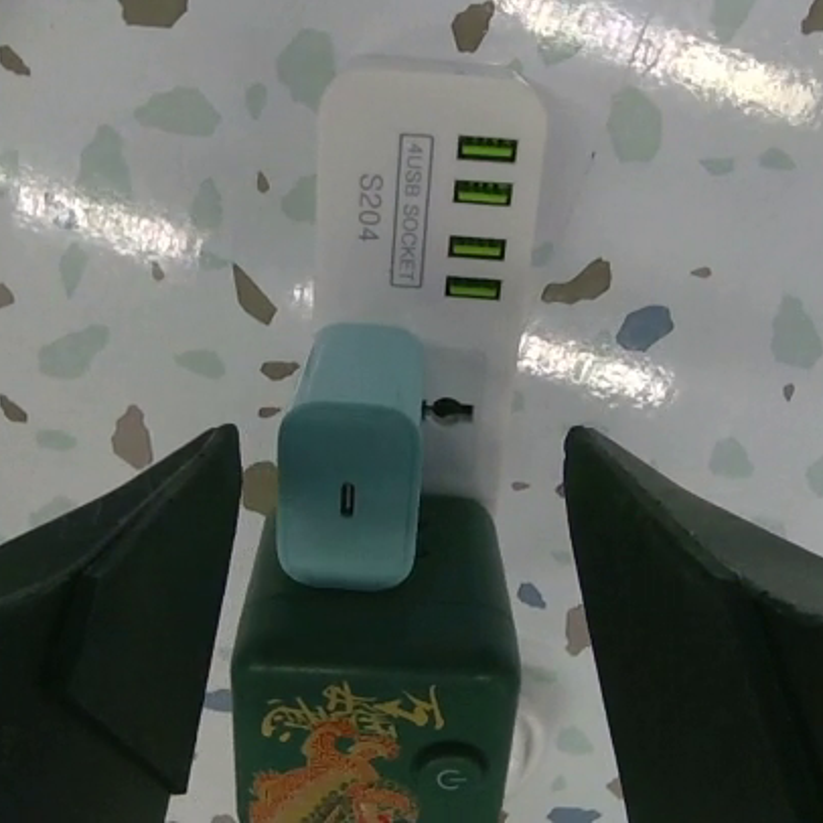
In top-left-origin pixel coordinates, would checking whether the y of the green cube at (376, 702) exceeds the y of the white socket strip at (432, 215) return true? -> Yes.
If a banner gradually covered the image from the bottom up, which of the teal plug at (351, 479) or the white socket strip at (432, 215) would be hidden first? -> The teal plug.
